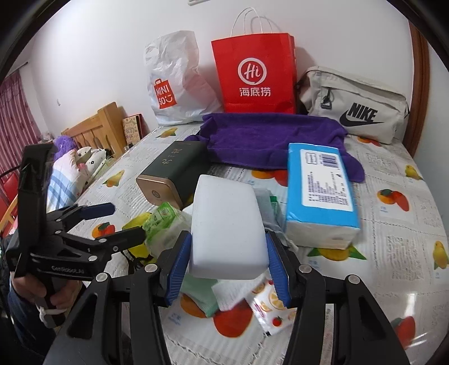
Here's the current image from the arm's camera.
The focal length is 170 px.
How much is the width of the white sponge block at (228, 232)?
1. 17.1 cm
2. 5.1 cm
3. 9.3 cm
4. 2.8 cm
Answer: 2
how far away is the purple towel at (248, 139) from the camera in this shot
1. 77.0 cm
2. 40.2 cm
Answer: 2
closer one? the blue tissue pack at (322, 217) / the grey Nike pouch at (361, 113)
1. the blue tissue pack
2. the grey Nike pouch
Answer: 1
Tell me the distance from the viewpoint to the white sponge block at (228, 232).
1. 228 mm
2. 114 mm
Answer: 2
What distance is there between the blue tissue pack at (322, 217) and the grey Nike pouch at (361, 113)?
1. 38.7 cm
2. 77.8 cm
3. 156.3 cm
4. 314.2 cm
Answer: 1
